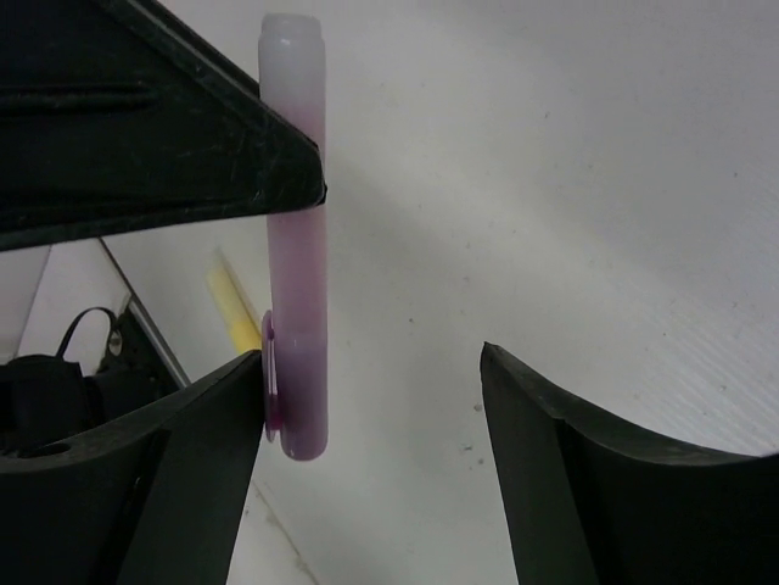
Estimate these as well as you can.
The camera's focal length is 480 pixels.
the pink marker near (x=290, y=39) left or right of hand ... left
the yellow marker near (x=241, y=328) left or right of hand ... left
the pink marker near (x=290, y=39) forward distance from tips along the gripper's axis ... 1.9 cm
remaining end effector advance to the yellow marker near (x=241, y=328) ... 15.5 cm
